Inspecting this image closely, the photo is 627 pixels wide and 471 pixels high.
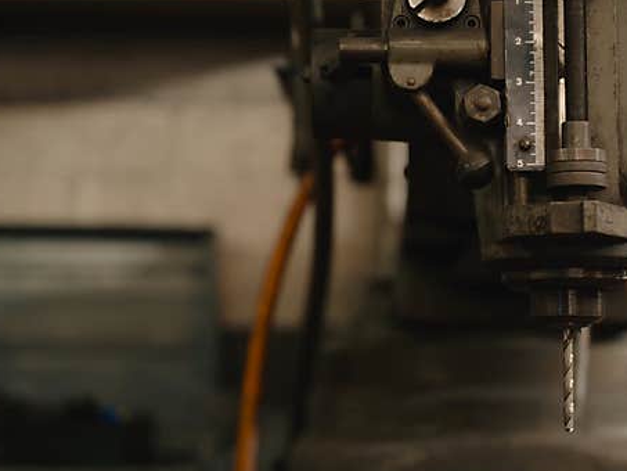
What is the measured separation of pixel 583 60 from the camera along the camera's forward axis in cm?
79

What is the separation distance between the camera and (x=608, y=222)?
0.75 m

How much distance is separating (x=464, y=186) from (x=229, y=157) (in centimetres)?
145

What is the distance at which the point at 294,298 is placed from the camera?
2.17 m

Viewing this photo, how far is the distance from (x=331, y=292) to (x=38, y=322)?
58cm

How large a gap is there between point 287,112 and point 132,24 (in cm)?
36

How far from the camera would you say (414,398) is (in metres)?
1.23

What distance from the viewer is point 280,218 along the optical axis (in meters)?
2.21

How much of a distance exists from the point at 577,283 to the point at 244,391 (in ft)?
2.84

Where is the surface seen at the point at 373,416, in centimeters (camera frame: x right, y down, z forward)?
(7, 21, 125)

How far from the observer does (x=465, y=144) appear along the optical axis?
81 cm

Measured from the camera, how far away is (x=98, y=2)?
1.99 metres

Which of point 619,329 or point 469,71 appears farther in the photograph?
point 619,329

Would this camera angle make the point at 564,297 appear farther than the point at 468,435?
No

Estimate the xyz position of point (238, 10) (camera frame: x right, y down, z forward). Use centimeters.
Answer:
(-14, -43, 203)

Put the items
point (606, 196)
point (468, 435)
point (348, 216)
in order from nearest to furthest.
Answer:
point (606, 196) < point (468, 435) < point (348, 216)

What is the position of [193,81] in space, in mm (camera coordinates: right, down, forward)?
(-251, -323, 2218)

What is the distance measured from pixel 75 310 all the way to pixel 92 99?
47 cm

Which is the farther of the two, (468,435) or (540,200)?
(468,435)

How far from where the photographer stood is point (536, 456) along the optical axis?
1.04 metres

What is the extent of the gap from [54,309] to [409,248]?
103 centimetres

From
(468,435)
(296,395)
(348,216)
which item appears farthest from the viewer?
(348,216)

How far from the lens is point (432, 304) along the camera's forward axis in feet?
4.01
